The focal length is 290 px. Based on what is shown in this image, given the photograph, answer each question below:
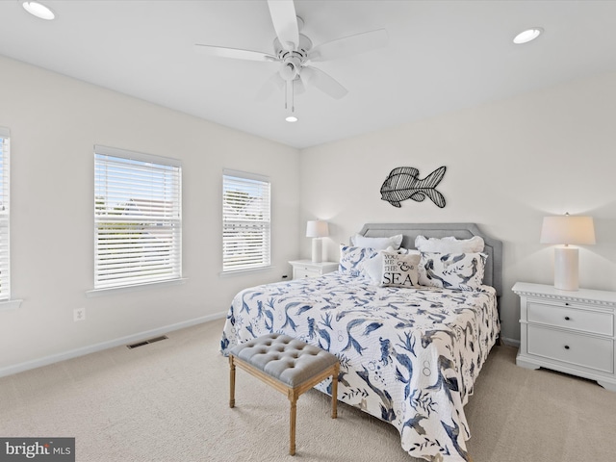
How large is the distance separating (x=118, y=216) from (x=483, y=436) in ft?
11.7

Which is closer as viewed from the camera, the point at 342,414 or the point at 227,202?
the point at 342,414

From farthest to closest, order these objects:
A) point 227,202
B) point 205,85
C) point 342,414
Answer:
1. point 227,202
2. point 205,85
3. point 342,414

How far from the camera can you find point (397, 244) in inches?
143

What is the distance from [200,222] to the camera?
3.70 meters

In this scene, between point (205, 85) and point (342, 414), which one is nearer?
point (342, 414)

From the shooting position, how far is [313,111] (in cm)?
343

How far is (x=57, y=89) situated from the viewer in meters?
2.62

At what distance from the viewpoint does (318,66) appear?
8.34ft

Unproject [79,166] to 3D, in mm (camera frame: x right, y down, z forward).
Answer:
(-2184, -621, 2756)

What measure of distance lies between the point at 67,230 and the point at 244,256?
2088 mm

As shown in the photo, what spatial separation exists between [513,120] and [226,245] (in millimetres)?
3708

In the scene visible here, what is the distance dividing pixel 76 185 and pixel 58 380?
67.2 inches

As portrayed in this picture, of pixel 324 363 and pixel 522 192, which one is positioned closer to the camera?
pixel 324 363

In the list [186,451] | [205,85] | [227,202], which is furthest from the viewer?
[227,202]

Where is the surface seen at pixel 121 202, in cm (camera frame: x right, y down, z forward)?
(-196, -30, 304)

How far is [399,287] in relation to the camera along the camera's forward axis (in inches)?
111

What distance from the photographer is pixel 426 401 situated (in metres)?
1.53

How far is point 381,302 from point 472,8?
2.07m

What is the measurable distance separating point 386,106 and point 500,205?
5.43 feet

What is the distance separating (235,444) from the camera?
169 centimetres

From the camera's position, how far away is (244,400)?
6.90 feet

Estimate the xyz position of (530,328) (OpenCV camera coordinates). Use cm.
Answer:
(200, 88, 259)
